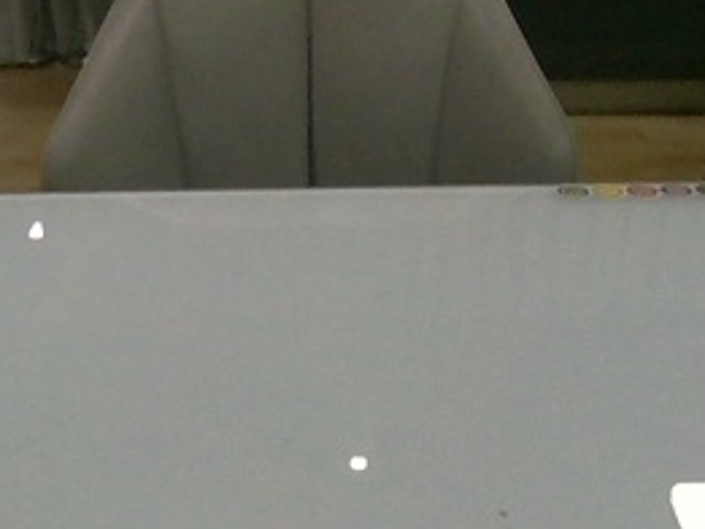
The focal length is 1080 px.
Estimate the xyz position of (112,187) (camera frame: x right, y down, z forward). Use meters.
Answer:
(-0.213, -0.067, 0.945)

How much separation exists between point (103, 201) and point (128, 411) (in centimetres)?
32.0

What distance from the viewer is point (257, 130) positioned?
3.376 feet

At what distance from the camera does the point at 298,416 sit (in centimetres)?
60.2

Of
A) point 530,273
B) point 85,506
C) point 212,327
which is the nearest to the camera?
point 85,506

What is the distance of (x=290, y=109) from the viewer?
1.032 metres

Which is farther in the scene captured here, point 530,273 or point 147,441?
point 530,273

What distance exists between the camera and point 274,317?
0.709 metres

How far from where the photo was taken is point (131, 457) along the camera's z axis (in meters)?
0.562

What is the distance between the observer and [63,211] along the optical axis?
85.8 cm

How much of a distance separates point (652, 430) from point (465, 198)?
1.117ft

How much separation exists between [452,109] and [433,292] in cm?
31.7

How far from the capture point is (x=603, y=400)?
2.046 feet

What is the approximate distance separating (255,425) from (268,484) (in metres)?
0.055

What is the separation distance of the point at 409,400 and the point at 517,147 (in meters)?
0.419

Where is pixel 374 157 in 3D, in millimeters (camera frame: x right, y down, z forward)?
(19, -99, 1031)

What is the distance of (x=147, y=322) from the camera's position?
0.698 metres

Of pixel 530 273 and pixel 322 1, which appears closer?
pixel 530 273

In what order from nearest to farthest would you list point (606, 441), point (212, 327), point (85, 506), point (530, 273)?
point (85, 506)
point (606, 441)
point (212, 327)
point (530, 273)

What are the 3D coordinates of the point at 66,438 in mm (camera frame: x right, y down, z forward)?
(-157, 96, 576)

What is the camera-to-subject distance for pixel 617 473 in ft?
1.832

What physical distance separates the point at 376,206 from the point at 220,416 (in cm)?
32.0

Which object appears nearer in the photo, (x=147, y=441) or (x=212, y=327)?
(x=147, y=441)
